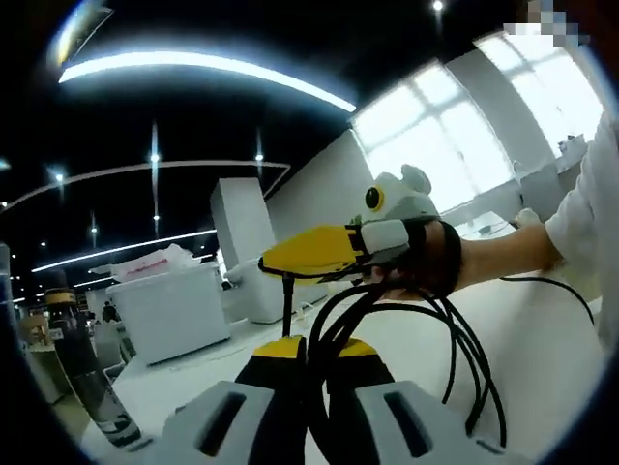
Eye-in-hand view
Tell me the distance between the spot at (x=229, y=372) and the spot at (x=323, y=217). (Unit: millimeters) About 3201 mm, straight-line.
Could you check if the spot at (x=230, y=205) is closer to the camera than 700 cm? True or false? True.
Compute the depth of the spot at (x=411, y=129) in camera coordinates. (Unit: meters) The camera is 2.153 m from the spot at (x=411, y=129).
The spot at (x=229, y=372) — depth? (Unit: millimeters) 336 mm.
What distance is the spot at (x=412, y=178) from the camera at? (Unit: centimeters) About 19.4 cm.
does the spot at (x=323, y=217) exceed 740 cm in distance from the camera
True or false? False.
